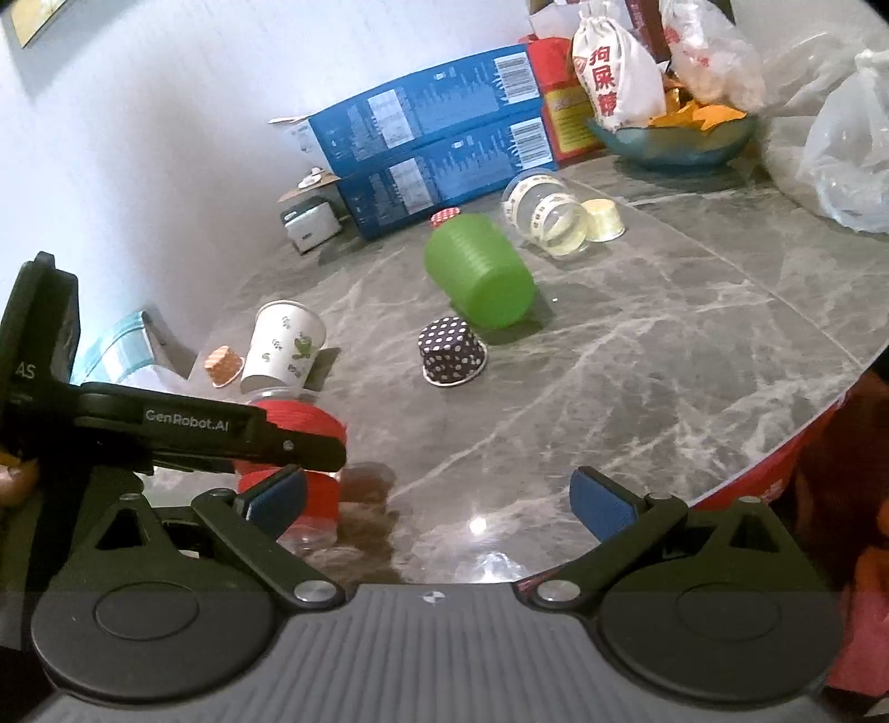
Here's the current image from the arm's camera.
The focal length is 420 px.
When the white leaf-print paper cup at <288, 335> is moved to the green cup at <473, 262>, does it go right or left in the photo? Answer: right
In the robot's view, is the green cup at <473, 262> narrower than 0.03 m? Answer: no
